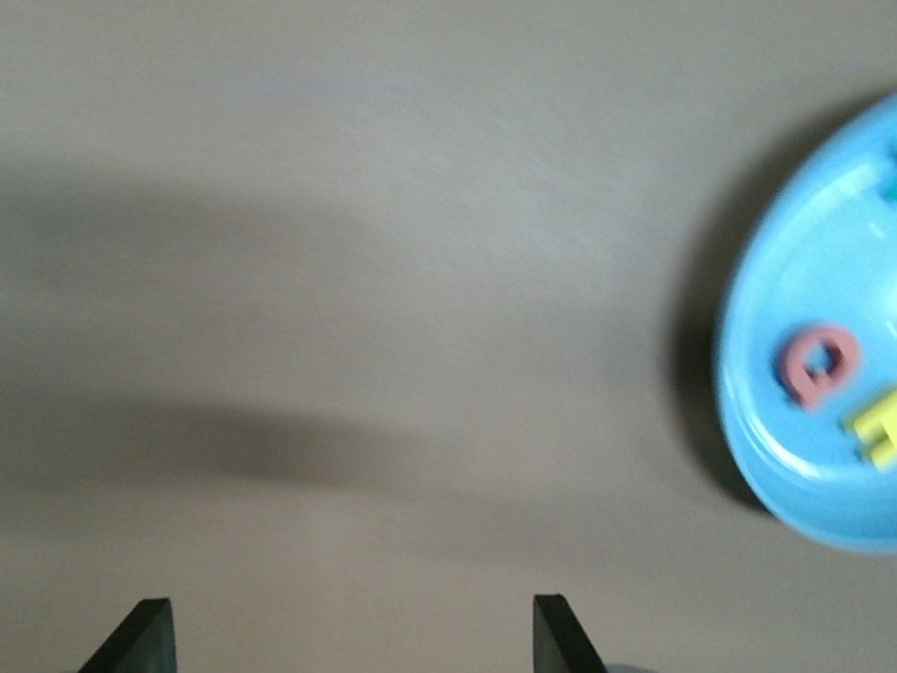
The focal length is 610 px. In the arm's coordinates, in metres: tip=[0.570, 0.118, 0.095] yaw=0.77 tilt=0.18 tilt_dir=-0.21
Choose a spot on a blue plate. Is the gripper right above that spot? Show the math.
Blue plate: pixel (807, 427)
Where the gripper would land: (343, 460)
Offset right in the image ≈ 0.212 m
Offset up in the image ≈ 0.006 m
Image right, in the arm's axes = (cos(yaw), sin(yaw)) = (cos(0.77), sin(0.77)) = (0.718, 0.696)
Image up, in the arm's axes = (-sin(yaw), cos(yaw)) = (-0.696, 0.718)
Move = offset right × image right + offset up × image up = 0.212 × (0.718, 0.696) + 0.006 × (-0.696, 0.718) = (0.148, 0.152) m
New position = tip + move = (0.570, 0.118) + (0.148, 0.152) = (0.718, 0.270) m
Length of the move = √(0.148² + 0.152²) = 0.212 m
Lined up (within 0.02 m)? 0.212 ≥ 0.02, so no
